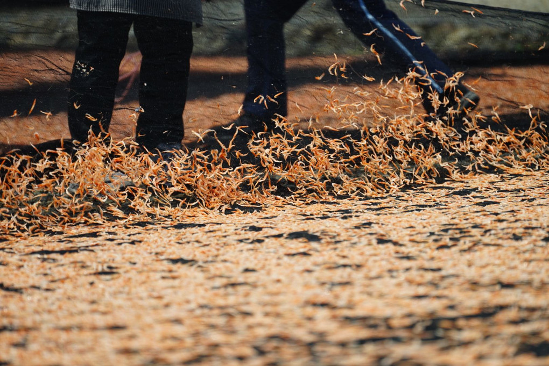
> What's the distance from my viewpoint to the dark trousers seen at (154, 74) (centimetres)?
211.8 cm
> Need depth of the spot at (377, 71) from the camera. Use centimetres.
231.1 cm
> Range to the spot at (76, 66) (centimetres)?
208.6 cm
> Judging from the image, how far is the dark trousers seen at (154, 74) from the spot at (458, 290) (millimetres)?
1404 mm
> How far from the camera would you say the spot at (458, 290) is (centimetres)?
120.8 cm
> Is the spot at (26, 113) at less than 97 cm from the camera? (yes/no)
no
